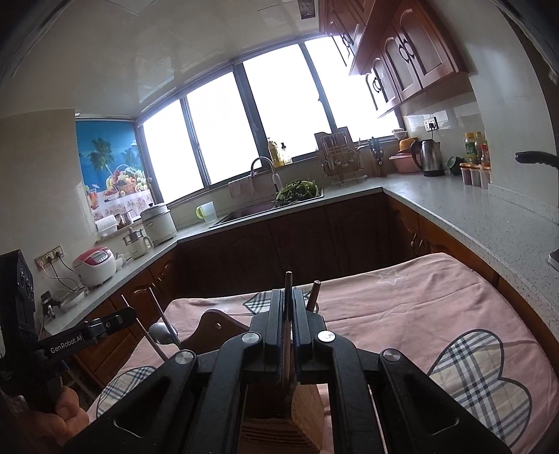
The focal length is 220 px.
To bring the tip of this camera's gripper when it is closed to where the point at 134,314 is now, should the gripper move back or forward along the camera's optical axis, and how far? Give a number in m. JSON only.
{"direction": "forward", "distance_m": 0.043}

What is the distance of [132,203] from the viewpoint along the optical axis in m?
1.775

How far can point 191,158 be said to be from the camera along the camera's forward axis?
1987 millimetres

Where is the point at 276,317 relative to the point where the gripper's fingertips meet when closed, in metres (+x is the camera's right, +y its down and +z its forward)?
(-0.004, -0.002, -0.039)

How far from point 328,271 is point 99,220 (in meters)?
1.816

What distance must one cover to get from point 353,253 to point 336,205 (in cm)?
31.5

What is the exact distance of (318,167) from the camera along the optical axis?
1626 mm

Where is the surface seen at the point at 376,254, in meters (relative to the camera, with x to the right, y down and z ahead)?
(0.567, 0.091, 1.237)

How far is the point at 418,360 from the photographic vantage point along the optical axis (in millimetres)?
221

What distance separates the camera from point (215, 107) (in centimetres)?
177.8

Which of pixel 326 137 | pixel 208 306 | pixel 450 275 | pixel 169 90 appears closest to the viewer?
pixel 450 275

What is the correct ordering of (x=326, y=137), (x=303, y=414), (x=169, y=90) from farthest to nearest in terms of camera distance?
(x=169, y=90)
(x=326, y=137)
(x=303, y=414)

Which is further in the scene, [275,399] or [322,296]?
[322,296]

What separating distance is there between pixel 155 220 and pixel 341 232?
1375 mm

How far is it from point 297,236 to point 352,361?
1235mm

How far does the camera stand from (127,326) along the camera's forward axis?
15.8cm

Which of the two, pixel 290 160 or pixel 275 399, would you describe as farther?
pixel 290 160

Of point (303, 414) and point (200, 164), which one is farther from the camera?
point (200, 164)

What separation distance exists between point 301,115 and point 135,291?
1.879 m

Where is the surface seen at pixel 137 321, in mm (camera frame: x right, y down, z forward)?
(-152, 84, 172)

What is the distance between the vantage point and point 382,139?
60.09 inches

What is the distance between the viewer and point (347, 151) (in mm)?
1407

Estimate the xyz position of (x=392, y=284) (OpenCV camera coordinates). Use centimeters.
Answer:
(22.8, 9.3, 40.5)

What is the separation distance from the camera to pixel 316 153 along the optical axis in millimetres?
1770

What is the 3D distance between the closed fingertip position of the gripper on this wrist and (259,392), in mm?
103

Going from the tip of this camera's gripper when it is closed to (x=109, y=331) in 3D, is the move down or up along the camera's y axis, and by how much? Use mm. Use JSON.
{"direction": "down", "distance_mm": 50}

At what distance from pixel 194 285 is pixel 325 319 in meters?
1.403
